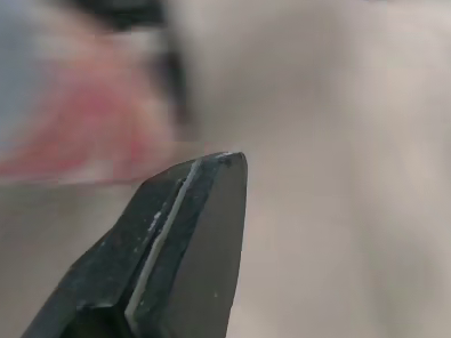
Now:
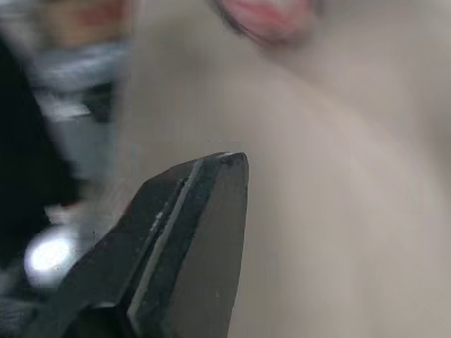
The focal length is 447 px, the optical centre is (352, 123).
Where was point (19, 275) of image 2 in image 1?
out of view
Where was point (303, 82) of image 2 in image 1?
hidden
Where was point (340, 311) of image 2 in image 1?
out of view
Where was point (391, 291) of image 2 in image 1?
out of view
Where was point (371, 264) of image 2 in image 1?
out of view
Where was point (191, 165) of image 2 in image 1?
on the gripper
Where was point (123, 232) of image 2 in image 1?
on the gripper
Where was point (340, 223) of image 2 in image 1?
out of view
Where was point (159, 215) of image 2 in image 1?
on the gripper
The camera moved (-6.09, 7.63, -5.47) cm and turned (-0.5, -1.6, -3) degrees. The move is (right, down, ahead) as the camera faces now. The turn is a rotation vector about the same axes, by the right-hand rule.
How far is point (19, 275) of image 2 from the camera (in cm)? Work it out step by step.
Same point in image 1: out of view, so can't triangulate
Estimated depth ≈ 35.8 cm
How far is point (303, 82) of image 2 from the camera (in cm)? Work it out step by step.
Same point in image 1: hidden, so can't triangulate
Estimated depth ≈ 28.1 cm
